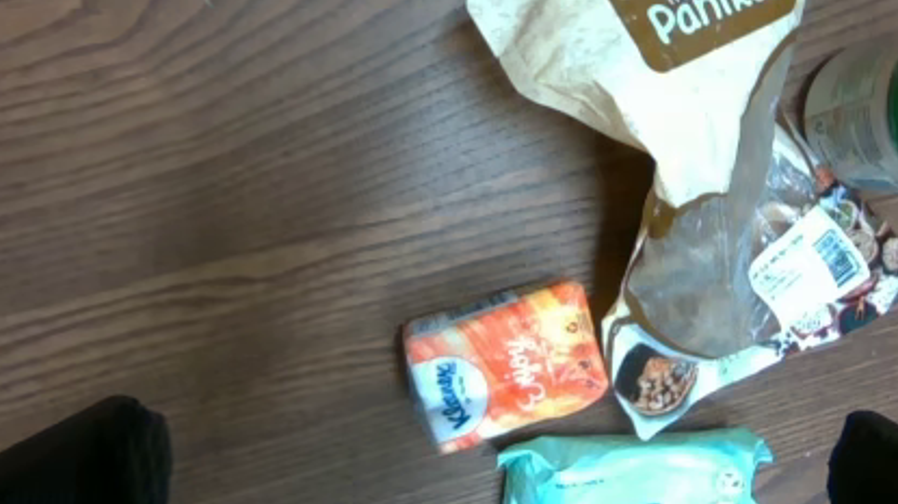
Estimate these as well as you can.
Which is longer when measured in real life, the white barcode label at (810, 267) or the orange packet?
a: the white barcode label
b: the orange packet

b

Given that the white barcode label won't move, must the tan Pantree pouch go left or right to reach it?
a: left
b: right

b

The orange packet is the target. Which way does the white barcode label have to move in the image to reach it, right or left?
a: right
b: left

b

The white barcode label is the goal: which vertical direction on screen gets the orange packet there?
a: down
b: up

b

